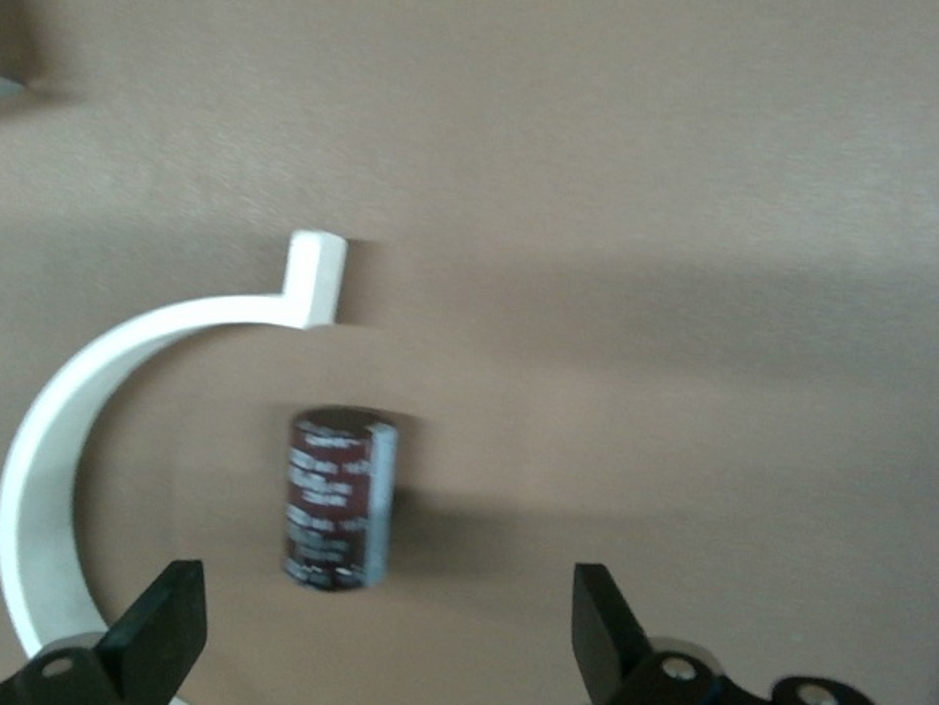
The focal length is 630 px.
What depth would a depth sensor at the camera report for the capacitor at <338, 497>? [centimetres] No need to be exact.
17 cm
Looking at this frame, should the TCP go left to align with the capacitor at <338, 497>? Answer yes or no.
yes
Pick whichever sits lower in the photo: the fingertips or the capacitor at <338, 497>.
the fingertips
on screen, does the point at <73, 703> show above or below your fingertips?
below
